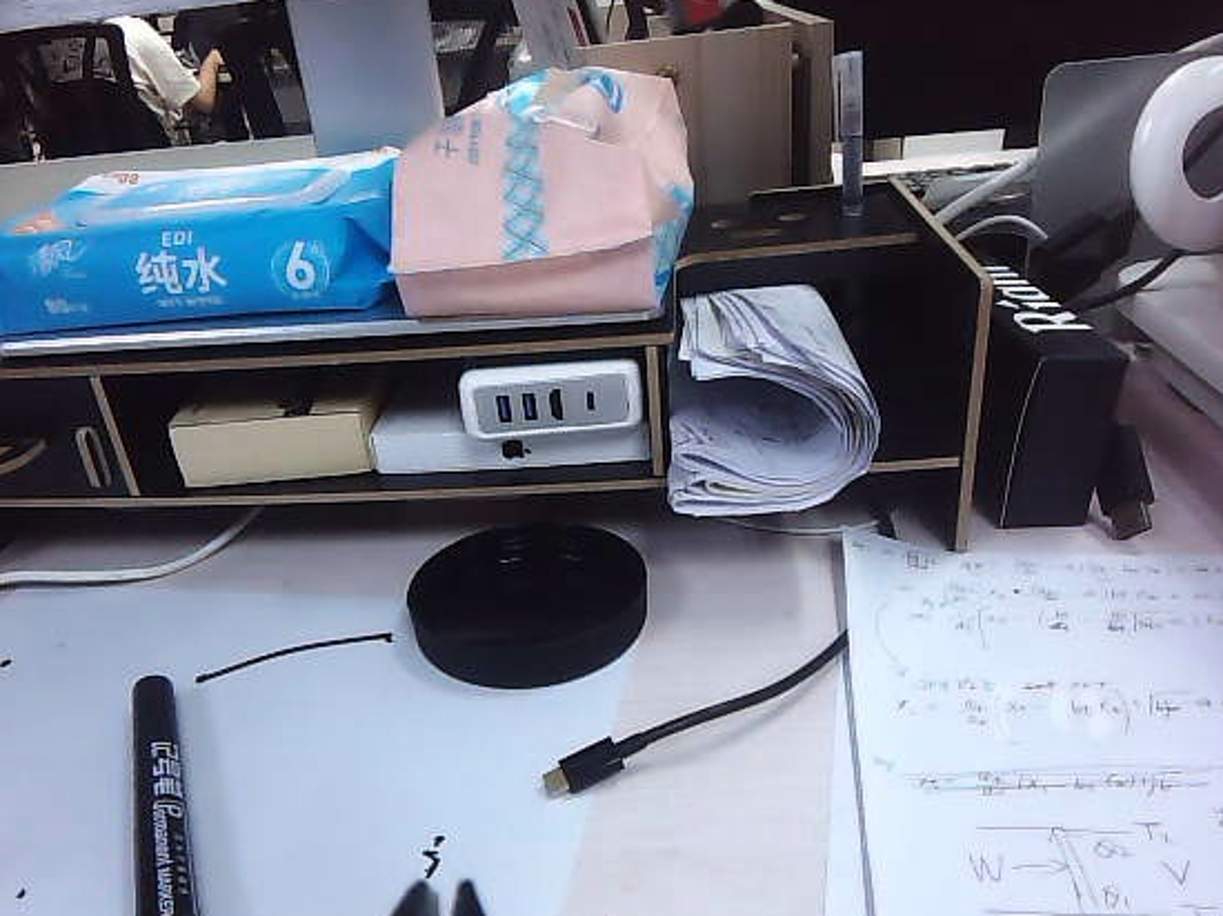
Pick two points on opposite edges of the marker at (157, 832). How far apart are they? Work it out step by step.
Real size ≈ 1.6 cm
Edges: (134, 833), (187, 832)
Size in the image = √((187 - 134)² + (833 - 832)²) = 53 px
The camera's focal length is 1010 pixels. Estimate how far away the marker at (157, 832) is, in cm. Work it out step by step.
Depth = focal length × real size / size in the image = 1010 × 1.6 / 53 = 30.5 cm
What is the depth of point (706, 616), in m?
0.414
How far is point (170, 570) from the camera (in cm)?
49.0
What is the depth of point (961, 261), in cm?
41.1
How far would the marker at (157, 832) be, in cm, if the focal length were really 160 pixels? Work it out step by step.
Depth = focal length × real size / size in the image = 160 × 1.6 / 53 = 4.8 cm
